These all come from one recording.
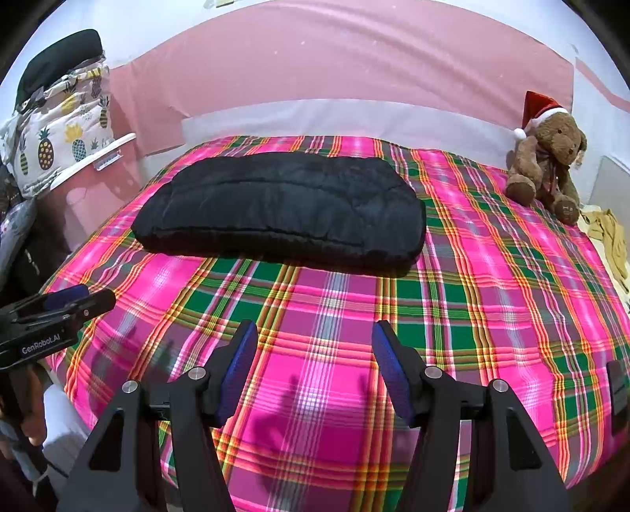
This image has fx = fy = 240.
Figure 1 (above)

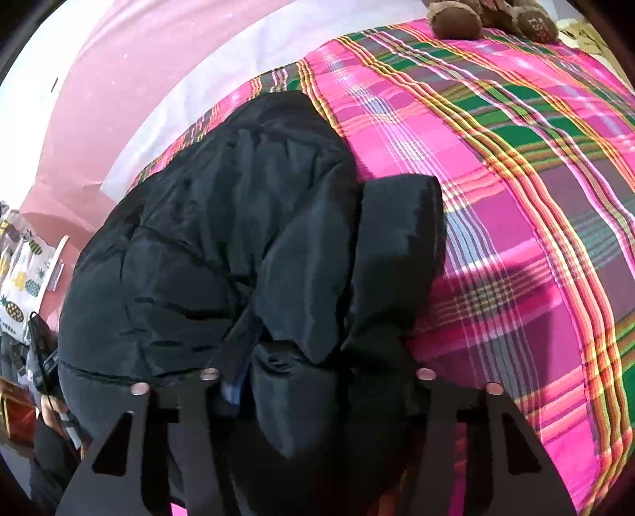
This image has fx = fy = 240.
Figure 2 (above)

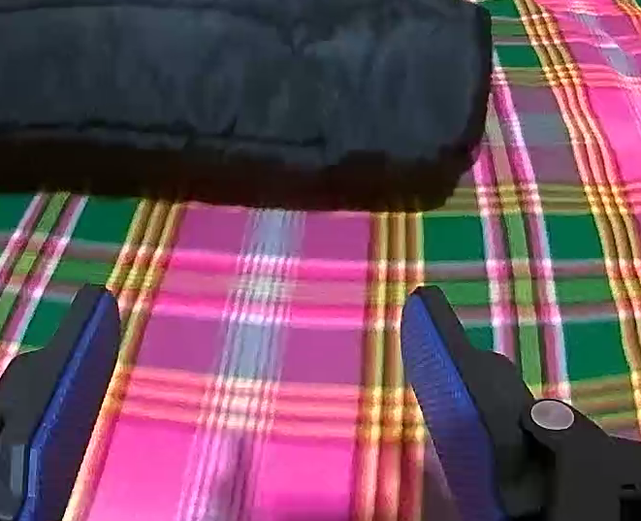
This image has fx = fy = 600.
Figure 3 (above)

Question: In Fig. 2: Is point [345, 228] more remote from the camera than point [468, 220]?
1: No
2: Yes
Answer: 1

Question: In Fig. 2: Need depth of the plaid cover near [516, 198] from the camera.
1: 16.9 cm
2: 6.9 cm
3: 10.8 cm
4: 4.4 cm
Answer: 3

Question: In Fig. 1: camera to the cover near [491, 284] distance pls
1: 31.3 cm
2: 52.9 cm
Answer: 1

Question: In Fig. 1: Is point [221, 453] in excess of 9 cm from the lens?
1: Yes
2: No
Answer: 1

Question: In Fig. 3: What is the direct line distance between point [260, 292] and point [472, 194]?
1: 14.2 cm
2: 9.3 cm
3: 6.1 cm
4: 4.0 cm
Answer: 1

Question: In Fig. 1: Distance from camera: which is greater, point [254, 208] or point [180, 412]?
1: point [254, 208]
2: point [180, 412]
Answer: 1

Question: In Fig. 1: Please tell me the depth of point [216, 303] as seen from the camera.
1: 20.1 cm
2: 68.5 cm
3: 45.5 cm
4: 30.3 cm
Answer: 4

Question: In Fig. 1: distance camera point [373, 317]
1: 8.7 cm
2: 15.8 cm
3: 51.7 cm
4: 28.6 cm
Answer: 4

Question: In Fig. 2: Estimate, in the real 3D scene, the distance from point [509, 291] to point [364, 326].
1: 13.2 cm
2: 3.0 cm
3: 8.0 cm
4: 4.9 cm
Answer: 3

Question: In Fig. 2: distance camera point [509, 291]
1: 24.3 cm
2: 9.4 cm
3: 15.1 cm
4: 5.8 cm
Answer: 2

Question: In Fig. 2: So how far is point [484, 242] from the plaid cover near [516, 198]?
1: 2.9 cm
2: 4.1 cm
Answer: 2

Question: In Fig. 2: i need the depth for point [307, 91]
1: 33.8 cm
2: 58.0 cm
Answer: 1

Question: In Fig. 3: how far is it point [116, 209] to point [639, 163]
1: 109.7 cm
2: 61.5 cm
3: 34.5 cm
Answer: 3

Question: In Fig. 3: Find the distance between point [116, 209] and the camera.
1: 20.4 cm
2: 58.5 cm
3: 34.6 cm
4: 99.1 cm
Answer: 3

